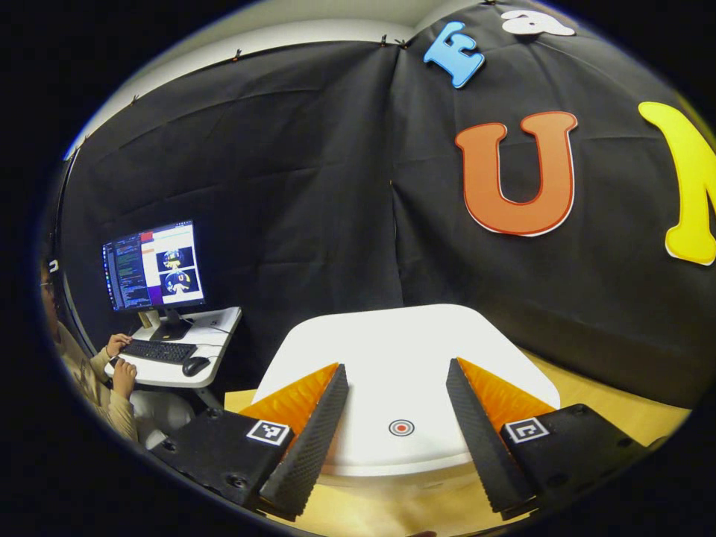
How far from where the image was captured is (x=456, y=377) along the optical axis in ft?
0.395

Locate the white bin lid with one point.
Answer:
(405,351)

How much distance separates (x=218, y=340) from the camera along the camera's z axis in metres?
0.696

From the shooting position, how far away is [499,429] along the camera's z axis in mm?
58

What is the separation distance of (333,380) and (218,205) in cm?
83.4

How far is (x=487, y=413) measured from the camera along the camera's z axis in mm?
72

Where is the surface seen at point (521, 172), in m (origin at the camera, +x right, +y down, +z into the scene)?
(0.312, -0.224, 0.355)

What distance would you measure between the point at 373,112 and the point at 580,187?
694 mm

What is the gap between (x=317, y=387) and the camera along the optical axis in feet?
0.376

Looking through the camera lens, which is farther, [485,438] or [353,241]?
[353,241]

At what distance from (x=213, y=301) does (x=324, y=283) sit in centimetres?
50.1

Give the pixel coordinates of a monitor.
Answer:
(151,264)

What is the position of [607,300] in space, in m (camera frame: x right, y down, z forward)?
(0.406, 0.058, 0.227)

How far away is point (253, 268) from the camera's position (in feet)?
2.742

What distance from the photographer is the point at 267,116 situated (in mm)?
630

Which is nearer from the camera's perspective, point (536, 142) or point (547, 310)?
point (536, 142)

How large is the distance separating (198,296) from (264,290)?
0.264 metres

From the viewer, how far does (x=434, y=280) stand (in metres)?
0.695

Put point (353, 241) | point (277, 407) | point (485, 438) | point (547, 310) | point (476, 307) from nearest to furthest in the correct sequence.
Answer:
1. point (485, 438)
2. point (277, 407)
3. point (547, 310)
4. point (476, 307)
5. point (353, 241)
